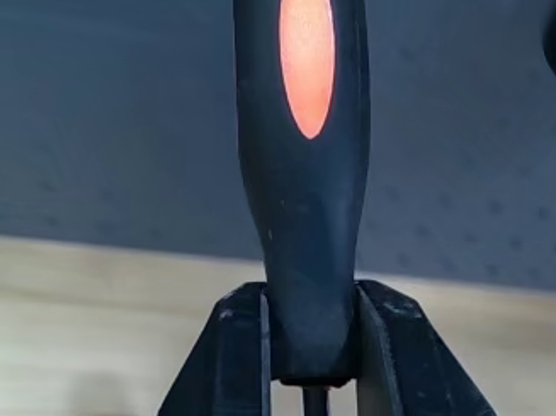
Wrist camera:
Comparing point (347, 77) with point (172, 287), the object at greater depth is point (172, 287).
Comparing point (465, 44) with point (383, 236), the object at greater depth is point (383, 236).
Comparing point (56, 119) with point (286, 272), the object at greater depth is point (56, 119).
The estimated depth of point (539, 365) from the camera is 32.4 centimetres.
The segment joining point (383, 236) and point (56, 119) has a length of 14.8 centimetres.
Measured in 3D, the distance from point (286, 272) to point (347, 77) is 3.4 centimetres.
